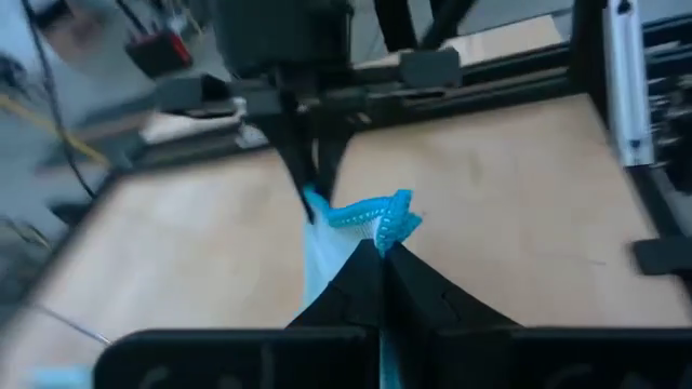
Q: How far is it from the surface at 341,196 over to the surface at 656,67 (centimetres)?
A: 34.3cm
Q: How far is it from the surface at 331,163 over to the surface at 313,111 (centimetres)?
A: 3.4cm
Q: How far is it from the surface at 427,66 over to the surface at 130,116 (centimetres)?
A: 365.4cm
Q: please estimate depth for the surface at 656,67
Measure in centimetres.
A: 34.1cm
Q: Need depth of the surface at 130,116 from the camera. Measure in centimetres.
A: 315.0cm
